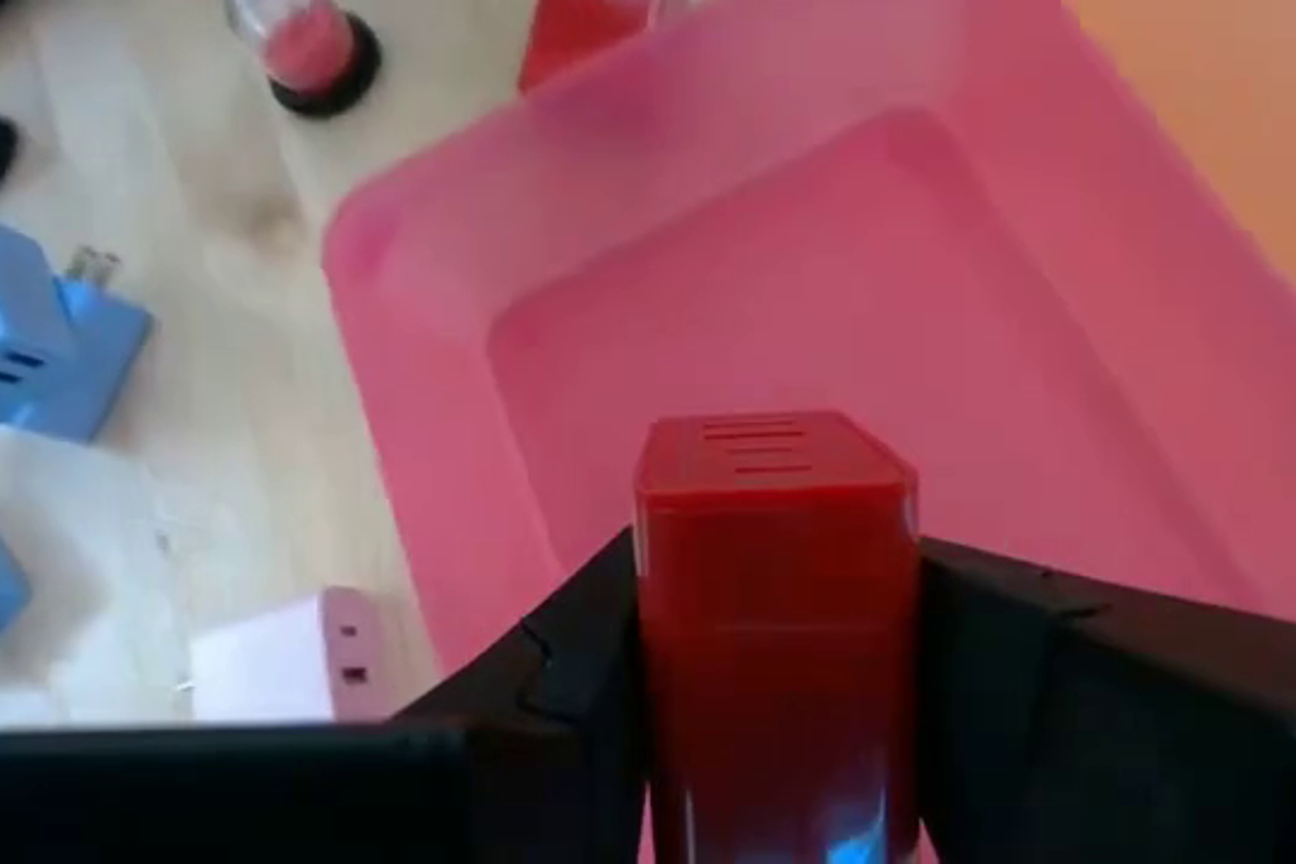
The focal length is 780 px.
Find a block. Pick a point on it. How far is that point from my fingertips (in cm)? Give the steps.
Where the fingertips would meet: at (771, 565), depth ≈ 10.9 cm
Block: at (774, 610), depth ≈ 7.4 cm
Ahead = object depth − fingertip depth = 7.4 − 10.9 = -3.5 cm
Right of the fingertips ≈ -0.3 cm
Down from the fingertips ≈ -0.2 cm
Straight-line distance = √(ahead² + right² + down²) = √((-3.5)² + (-0.3)² + (-0.2)²) = 3.5 cm
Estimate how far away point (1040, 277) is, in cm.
22.6
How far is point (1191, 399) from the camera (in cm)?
20.8
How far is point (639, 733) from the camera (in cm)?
8.1
